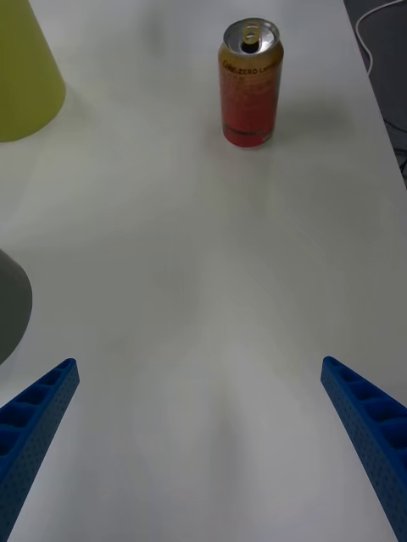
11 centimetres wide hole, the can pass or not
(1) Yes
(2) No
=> 1
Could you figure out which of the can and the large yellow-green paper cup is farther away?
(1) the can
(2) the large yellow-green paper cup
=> 2
